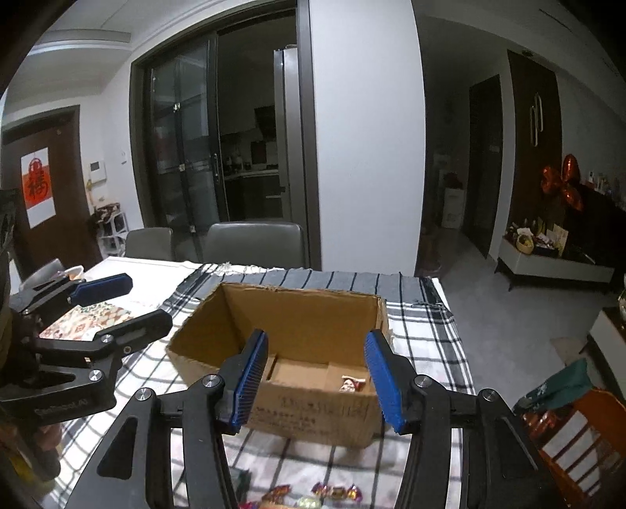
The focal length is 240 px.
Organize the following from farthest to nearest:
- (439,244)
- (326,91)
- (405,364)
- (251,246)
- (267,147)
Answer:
(267,147) > (439,244) > (326,91) > (251,246) > (405,364)

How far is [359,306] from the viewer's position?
0.30 meters

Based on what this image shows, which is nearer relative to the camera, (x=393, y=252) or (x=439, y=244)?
(x=393, y=252)

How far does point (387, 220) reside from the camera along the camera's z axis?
1320 millimetres

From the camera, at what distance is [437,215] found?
3098 millimetres

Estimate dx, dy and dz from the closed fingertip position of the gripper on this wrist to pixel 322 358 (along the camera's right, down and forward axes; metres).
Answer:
(0.008, 0.104, 0.238)

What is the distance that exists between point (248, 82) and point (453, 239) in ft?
12.15

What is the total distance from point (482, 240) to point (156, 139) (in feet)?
11.40

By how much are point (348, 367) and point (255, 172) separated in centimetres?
345.1

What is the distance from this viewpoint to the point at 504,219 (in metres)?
1.82

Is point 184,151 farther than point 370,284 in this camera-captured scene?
Yes

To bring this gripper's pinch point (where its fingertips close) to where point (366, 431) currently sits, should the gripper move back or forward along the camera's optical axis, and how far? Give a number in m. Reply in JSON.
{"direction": "forward", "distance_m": 0.078}

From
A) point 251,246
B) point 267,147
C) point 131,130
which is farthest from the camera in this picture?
point 267,147

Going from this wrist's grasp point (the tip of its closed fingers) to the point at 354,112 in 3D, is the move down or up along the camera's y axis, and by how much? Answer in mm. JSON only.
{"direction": "up", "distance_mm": 862}

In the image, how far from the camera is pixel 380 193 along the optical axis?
1.25 m

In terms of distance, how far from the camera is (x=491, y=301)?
1584 millimetres

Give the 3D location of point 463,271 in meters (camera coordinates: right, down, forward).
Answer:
(1.418, 0.021, 2.021)

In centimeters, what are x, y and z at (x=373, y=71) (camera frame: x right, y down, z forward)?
(29.9, -104.2, 92.1)

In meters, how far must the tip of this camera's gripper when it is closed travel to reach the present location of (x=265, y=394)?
0.12

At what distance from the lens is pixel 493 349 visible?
45.96 inches

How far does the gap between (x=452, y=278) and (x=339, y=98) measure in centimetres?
172.3

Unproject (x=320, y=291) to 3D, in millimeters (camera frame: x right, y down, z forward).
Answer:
(5, 28, 310)

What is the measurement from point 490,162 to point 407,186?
185.2 cm

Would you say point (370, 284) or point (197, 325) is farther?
point (370, 284)

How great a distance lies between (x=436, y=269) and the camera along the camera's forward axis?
1.63 m

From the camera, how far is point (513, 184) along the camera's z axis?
1579 mm

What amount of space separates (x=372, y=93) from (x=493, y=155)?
1.92 metres
